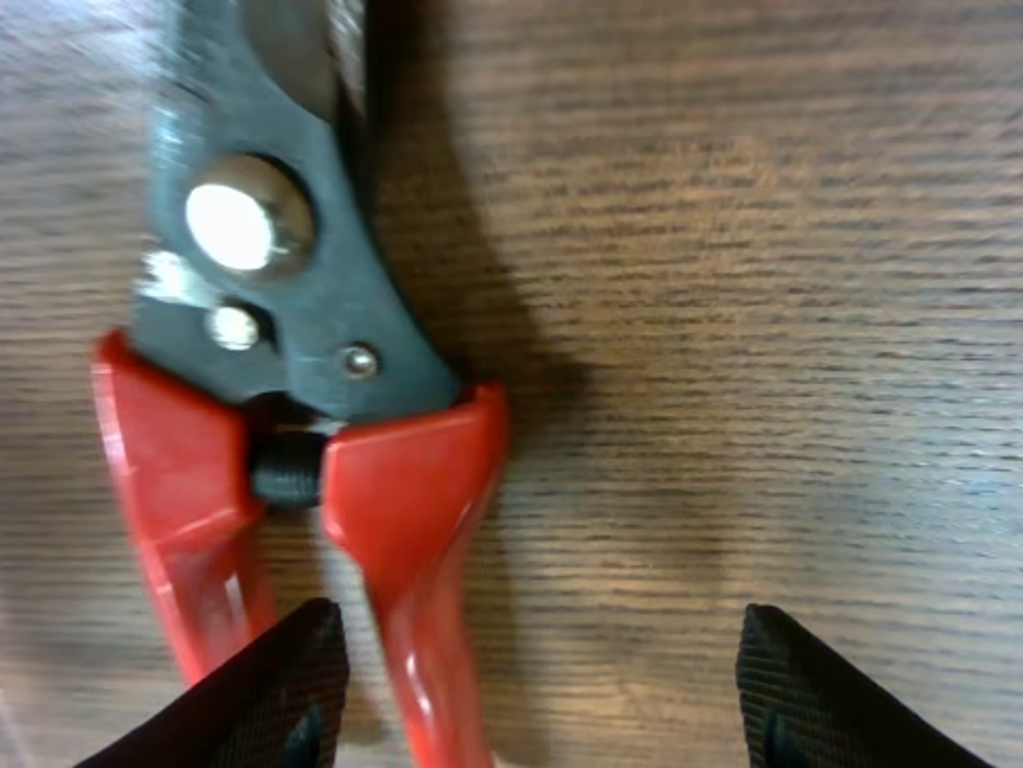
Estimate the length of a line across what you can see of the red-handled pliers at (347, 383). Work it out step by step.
Real size: about 4.8 cm
Edge pixels: (94, 372), (498, 390)
Apparent size = sqrt((498 - 94)^2 + (390 - 372)^2) = 404 px
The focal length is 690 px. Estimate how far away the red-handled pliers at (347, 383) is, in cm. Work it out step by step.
Depth = focal length * real size / apparent size = 690 * 4.8 / 404 = 8.2 cm
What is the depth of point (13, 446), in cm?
11.1
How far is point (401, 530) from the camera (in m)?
0.09
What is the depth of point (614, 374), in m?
0.09
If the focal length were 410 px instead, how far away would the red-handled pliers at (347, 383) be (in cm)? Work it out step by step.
Depth = focal length * real size / apparent size = 410 * 4.8 / 404 = 4.9 cm
